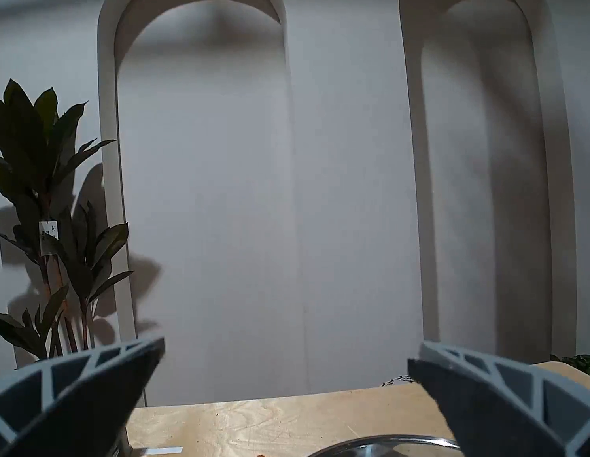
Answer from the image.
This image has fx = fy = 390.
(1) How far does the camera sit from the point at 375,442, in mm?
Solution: 300
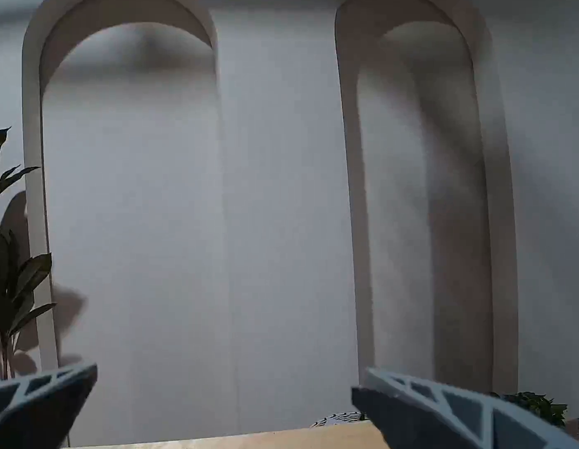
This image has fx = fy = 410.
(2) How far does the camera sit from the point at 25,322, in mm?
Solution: 1328
